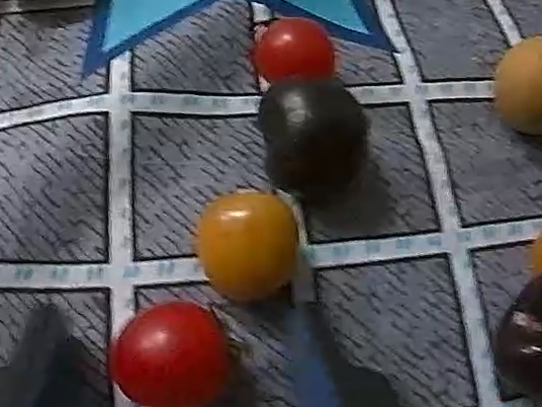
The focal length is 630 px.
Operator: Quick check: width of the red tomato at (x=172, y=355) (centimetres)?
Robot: 2.2 centimetres
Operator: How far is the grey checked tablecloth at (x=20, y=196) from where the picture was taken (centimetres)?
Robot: 14.3 centimetres
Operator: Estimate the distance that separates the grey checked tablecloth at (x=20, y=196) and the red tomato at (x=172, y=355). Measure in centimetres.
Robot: 5.7 centimetres
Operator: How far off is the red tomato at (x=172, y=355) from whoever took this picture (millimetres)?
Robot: 107 millimetres
